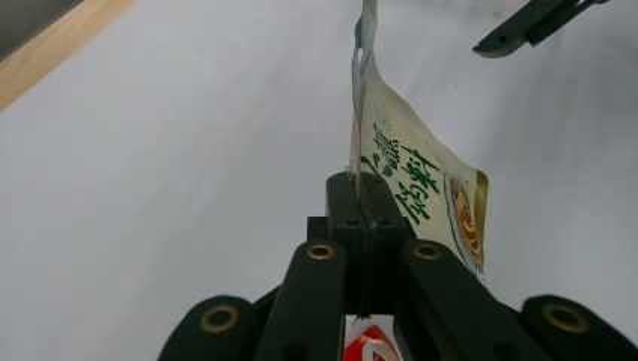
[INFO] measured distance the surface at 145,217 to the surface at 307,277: 21 cm
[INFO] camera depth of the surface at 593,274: 27 cm
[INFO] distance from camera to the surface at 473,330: 5 cm
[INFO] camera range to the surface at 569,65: 35 cm
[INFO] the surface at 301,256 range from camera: 7 cm
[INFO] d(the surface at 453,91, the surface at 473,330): 34 cm
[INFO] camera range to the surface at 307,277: 7 cm
